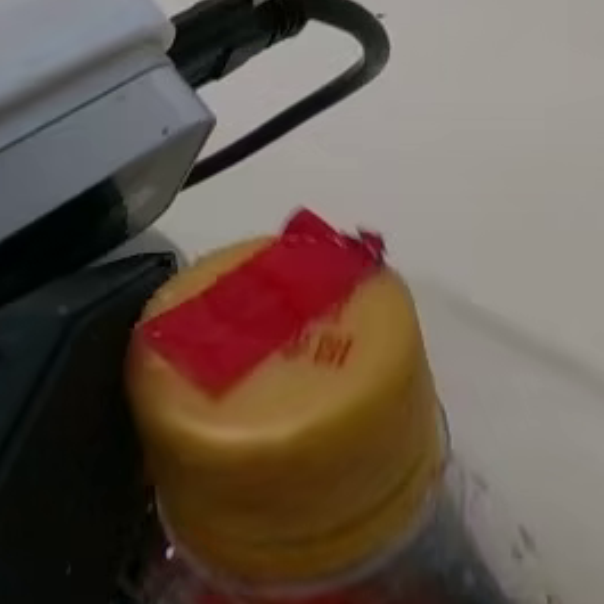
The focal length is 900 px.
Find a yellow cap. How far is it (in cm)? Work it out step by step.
Pixel: (295, 472)
Edges: (151, 477), (435, 400)
Size in pixels = √((435 - 151)² + (477 - 400)²) = 294 px
True size ≈ 2.9 cm
Depth = focal length · true size / size in pixels = 900 · 2.9 / 294 = 8.9 cm
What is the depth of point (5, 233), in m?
0.109
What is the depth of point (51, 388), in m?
0.071
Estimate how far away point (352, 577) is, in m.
0.092
